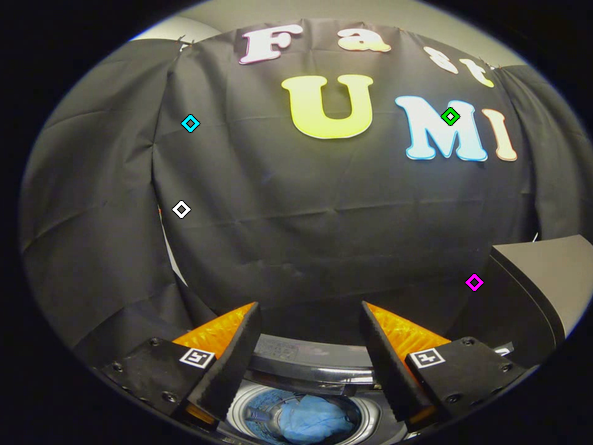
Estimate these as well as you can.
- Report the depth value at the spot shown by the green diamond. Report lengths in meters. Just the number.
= 0.513
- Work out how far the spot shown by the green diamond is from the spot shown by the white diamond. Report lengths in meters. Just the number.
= 1.070
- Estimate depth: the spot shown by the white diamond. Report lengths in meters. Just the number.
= 0.598
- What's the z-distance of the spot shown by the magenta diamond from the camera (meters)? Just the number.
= 0.633
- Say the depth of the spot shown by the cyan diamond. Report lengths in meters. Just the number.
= 0.558
